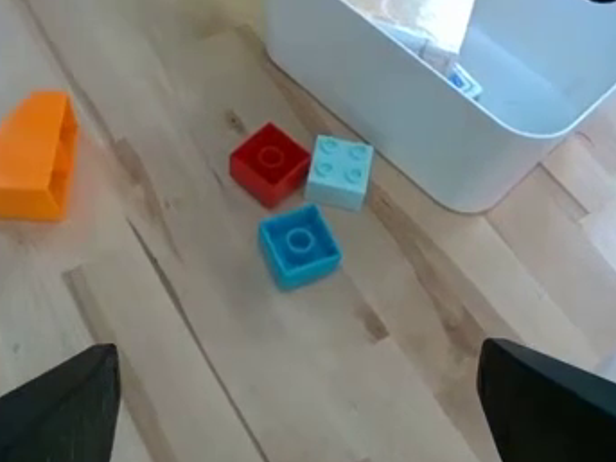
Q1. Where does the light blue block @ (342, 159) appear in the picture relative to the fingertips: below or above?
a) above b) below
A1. a

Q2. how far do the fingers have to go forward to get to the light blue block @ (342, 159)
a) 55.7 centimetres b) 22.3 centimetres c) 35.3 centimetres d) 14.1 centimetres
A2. b

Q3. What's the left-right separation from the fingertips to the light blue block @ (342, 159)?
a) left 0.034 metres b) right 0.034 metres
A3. b

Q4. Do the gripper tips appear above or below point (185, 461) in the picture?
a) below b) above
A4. b

